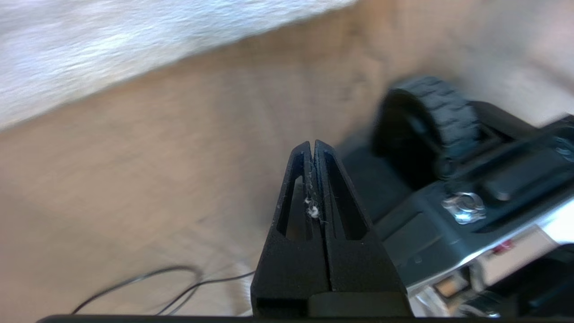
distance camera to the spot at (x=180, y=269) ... 61.4 cm
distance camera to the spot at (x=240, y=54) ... 29.7 cm
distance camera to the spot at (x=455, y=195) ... 30.6 cm
